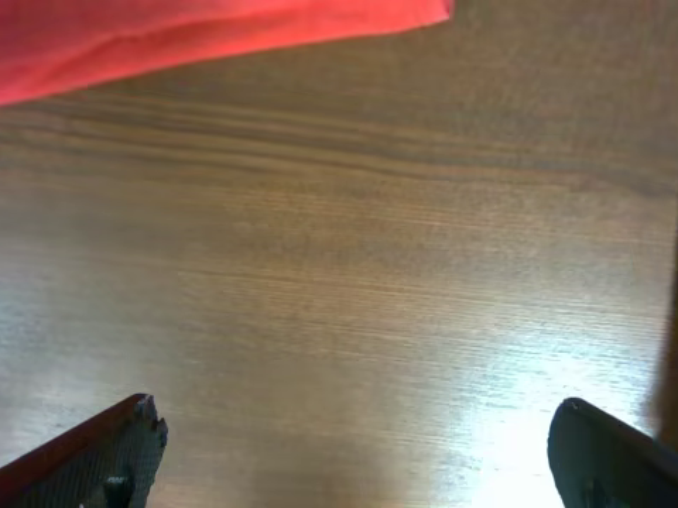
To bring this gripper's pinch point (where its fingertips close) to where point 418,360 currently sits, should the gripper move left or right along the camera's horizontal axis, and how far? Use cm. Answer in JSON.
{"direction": "right", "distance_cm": 5.0}

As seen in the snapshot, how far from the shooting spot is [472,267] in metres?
0.285

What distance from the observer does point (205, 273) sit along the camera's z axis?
0.988ft

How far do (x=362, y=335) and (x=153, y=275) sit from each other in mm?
143

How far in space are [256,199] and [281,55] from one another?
0.087 meters

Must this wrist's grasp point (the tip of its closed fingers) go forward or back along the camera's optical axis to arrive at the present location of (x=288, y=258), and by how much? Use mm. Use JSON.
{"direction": "forward", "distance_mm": 199}

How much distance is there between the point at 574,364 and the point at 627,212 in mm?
102

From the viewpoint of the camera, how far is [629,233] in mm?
272

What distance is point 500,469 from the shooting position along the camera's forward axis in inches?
12.21

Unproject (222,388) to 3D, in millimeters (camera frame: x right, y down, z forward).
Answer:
(-79, 92, 316)

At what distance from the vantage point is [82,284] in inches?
12.22

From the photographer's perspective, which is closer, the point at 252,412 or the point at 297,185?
the point at 297,185

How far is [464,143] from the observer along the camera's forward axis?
0.271 meters

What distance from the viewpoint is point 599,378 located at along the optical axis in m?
0.291

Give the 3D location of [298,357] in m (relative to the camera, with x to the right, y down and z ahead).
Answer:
(-0.026, 0.069, 0.307)

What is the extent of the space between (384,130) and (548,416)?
8.51 inches

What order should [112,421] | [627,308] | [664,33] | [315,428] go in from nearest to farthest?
[112,421]
[664,33]
[627,308]
[315,428]

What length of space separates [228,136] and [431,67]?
0.129m

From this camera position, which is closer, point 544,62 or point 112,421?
point 112,421

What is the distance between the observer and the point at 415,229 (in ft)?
0.930

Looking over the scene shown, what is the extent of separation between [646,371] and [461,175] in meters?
0.176

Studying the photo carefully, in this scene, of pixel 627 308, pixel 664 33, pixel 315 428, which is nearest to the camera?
pixel 664 33

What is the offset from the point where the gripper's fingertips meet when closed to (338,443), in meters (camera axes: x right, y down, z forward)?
(-0.003, 0.097, 0.222)

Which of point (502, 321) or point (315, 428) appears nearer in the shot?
point (502, 321)

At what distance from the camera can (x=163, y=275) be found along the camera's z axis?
0.304 meters

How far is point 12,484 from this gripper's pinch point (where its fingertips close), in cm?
5.7

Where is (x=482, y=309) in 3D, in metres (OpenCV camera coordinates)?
(0.092, 0.036, 0.289)
